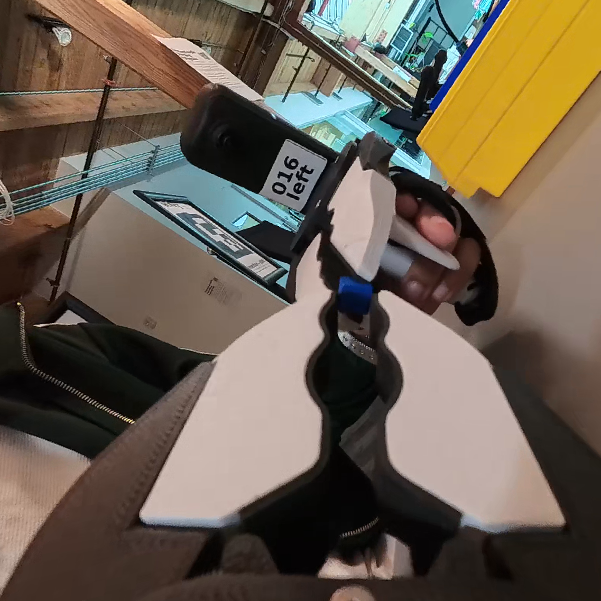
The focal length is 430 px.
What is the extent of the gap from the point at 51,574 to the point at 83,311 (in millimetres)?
896

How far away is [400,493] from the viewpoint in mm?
68

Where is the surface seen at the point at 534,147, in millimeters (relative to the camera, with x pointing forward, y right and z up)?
(407, 236, 152)

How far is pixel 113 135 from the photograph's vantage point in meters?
4.844

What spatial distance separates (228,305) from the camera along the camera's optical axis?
4.715 metres

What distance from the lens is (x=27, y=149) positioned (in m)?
3.985

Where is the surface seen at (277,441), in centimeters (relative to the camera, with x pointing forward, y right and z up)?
(7.7, -0.4, -2.6)

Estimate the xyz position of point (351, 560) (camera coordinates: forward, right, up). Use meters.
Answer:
(0.335, 0.043, -0.213)

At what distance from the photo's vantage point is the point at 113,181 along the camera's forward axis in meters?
4.376

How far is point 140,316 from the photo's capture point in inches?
197.81

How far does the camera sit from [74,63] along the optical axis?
3891 millimetres

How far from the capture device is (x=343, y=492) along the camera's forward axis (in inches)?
15.73

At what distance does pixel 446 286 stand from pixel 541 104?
0.285 meters

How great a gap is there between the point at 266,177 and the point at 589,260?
19.2 centimetres

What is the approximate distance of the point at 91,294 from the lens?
5053 millimetres
